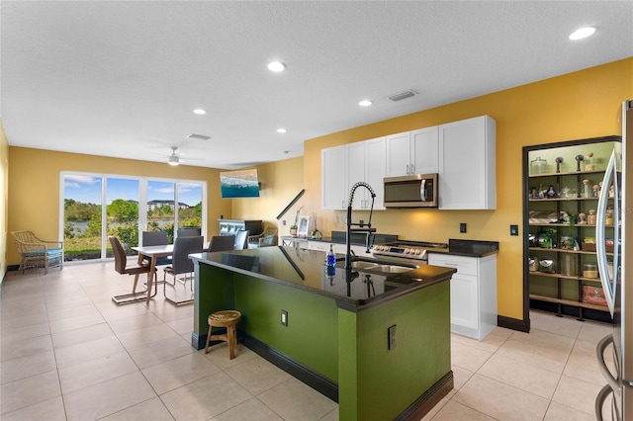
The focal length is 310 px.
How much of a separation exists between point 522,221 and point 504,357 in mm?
1431

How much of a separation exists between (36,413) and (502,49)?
14.3ft

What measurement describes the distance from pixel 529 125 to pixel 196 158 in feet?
22.8

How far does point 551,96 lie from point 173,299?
17.4 ft

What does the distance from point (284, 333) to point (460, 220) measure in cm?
254

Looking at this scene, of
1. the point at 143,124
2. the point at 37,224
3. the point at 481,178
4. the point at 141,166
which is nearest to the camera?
the point at 481,178

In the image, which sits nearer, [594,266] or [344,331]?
[344,331]

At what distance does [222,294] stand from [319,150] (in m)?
3.34

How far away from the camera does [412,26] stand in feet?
7.39

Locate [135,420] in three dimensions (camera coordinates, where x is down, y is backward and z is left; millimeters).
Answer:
(1317, -1923, 1138)

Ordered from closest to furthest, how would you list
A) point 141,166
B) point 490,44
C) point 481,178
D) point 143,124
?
point 490,44 < point 481,178 < point 143,124 < point 141,166

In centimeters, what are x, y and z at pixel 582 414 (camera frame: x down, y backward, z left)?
(130, -196, -169)

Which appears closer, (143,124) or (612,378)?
(612,378)

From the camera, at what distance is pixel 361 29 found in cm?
230

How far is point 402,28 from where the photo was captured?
228 cm

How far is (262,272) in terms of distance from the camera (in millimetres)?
2100

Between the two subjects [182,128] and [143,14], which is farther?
[182,128]

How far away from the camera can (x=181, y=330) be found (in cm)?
336

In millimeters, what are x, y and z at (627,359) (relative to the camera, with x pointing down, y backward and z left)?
(569, -1172, -1188)

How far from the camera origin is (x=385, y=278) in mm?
1954

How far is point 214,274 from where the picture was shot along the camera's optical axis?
9.81 feet

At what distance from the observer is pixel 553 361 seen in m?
2.65

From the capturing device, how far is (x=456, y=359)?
8.93ft
